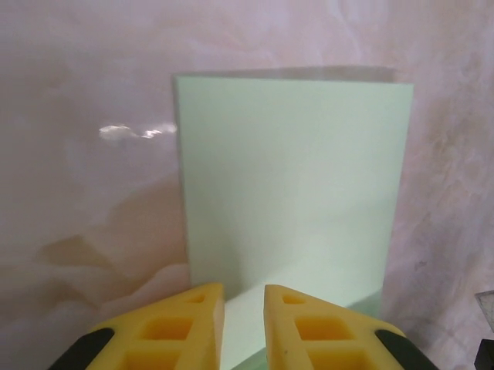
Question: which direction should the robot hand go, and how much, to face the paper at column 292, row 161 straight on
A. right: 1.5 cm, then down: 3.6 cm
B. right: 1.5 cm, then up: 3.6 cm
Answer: B.

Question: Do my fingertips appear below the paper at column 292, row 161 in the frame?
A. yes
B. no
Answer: A.

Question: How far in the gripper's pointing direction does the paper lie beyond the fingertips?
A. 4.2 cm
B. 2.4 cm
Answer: B.

